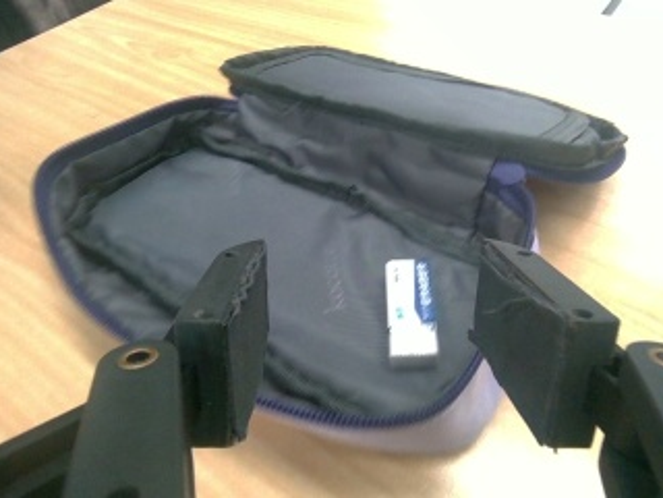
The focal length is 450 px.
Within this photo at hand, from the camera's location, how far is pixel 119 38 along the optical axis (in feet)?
1.321

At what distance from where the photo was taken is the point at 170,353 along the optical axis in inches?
2.71

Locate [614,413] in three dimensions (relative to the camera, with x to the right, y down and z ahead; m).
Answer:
(0.043, 0.025, 0.067)

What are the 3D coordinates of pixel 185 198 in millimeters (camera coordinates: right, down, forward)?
(-77, -27, 236)

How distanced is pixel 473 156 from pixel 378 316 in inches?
3.13

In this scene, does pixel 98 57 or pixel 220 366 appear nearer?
pixel 220 366

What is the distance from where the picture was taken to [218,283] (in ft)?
0.274

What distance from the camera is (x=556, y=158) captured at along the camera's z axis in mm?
178

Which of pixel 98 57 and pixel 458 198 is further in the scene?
pixel 98 57

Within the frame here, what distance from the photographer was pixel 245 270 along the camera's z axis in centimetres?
8.9

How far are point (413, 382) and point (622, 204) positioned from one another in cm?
14.4

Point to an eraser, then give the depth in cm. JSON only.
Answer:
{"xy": [411, 312], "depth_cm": 16.9}

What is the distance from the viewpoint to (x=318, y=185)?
0.767ft

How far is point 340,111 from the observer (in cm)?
22.7

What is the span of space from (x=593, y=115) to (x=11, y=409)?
31.6 cm

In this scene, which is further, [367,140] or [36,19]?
[36,19]

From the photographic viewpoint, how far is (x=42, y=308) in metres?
0.210
